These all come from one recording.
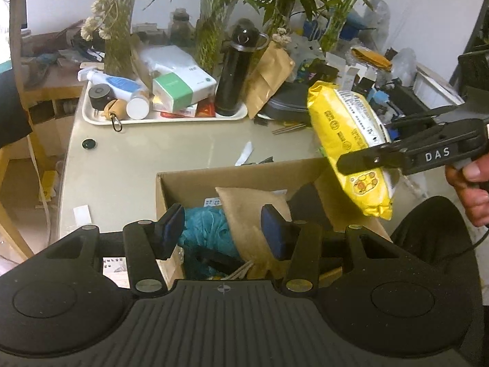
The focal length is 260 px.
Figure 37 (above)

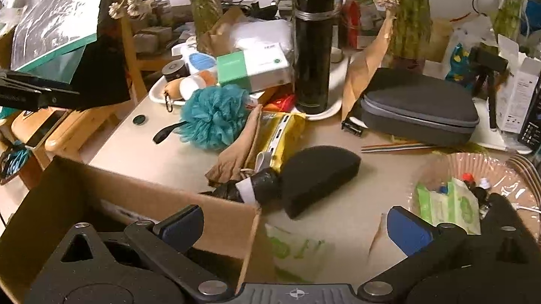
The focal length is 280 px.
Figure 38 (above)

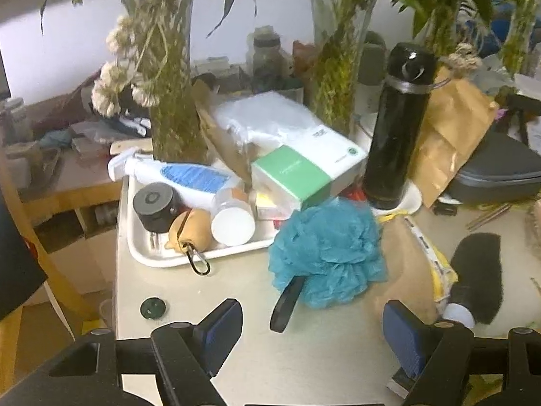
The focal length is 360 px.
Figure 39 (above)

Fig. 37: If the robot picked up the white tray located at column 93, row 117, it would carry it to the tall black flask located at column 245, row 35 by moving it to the right in the frame.
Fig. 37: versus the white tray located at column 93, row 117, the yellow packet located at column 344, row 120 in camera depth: closer
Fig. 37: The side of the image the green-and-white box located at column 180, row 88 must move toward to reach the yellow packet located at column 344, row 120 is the right.
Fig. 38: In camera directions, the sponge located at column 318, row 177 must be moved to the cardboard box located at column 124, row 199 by 198 mm to the left, 9 mm down and 140 mm back.
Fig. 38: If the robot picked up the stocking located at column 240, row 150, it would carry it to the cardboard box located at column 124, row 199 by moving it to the left in the frame.
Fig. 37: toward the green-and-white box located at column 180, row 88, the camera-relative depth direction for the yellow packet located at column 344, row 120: farther
